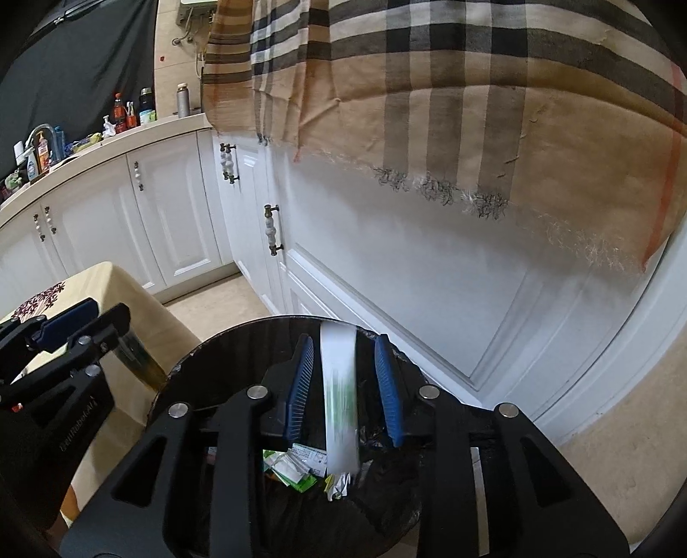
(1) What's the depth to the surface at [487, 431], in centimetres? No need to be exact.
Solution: 6
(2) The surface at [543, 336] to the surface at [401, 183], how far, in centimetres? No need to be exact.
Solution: 18
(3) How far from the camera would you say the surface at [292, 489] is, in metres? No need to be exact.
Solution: 0.22
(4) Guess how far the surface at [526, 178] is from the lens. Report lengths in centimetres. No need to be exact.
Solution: 12
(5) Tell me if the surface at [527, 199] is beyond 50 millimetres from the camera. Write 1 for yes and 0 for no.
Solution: 1
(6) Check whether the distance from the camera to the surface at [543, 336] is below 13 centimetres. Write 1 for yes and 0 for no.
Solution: 0
